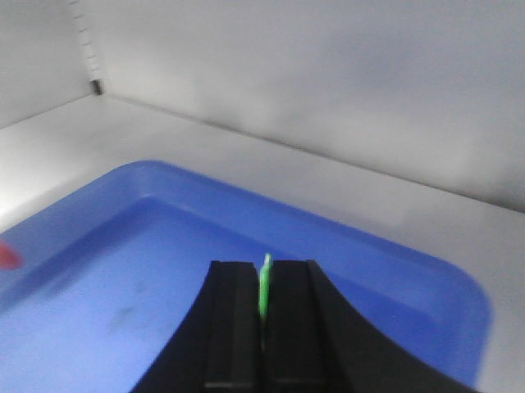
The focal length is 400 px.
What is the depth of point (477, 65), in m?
0.325
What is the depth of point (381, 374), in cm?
6.4
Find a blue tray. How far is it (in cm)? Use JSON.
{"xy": [117, 255], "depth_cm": 32.4}
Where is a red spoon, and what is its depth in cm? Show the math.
Position in the image: (10, 258)
Edge pixels: (11, 247), (11, 268)
Size in pixels = 268 - 247 = 21 px
Physical size ≈ 1.6 cm
Depth = focal length * physical size / size in pixels = 400 * 1.6 / 21 = 30.5 cm
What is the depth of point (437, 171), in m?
0.386
